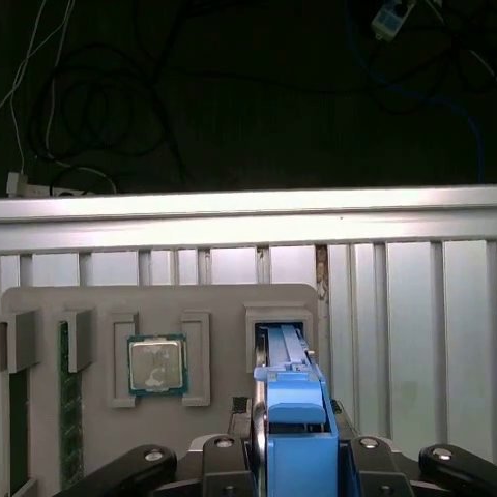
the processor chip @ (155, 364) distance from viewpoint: 25.5 centimetres
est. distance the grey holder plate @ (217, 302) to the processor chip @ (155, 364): 5.5 centimetres
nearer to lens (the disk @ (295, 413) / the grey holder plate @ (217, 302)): the disk
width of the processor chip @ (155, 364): 3.7 centimetres
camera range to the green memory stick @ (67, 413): 24.8 centimetres
